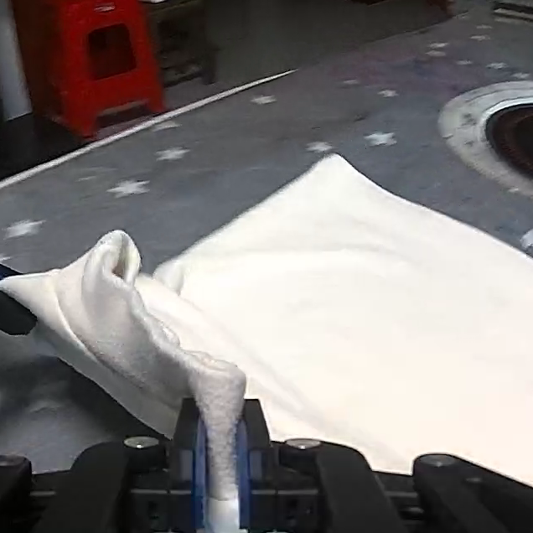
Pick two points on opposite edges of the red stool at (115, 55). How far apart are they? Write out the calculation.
Real size: about 37.2 cm
Edge pixels: (49, 73), (152, 46)
Apparent size = sqrt((152 - 49)^2 + (73 - 46)^2) = 106 px
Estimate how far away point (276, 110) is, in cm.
58.8
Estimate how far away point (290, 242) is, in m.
0.39
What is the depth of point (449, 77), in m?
0.66
